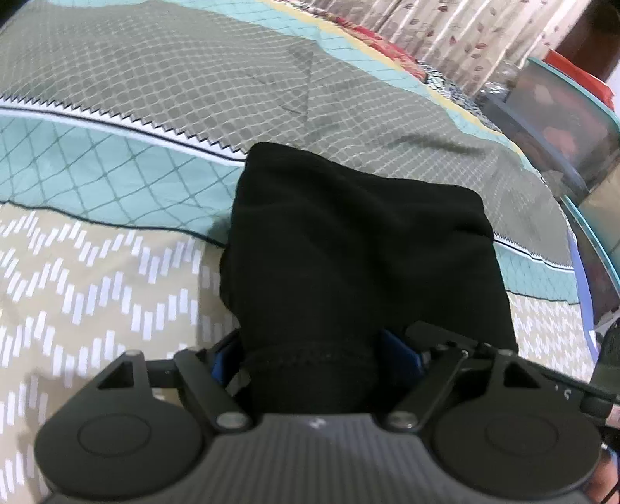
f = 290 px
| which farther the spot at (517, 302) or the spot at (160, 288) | the spot at (517, 302) |
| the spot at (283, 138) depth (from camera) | 24.1 centimetres |
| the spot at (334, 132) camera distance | 27.5 centimetres |
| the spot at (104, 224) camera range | 14.7 centimetres |
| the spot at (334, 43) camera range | 33.9 centimetres |
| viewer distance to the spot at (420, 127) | 34.1 centimetres |
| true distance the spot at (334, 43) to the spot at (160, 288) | 41.1 centimetres |
